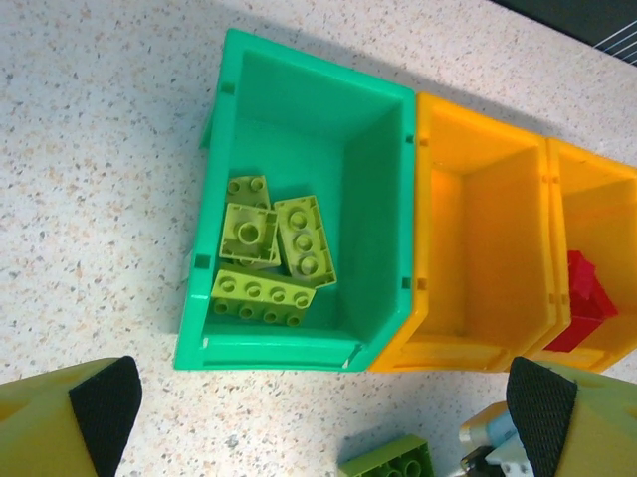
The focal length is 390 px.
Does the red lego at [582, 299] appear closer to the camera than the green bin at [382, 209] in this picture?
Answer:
Nope.
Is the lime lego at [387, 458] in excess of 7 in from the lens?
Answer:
Yep.
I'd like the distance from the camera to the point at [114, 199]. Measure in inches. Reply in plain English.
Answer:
The point at [114, 199] appears at a camera distance of 9.4 in.
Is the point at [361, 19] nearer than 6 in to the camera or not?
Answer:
Nope.
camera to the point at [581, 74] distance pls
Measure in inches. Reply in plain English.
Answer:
From the lens, the point at [581, 74] is about 18.2 in away.
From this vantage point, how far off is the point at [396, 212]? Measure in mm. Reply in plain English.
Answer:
In this image, the depth of the point at [396, 212] is roughly 231 mm.
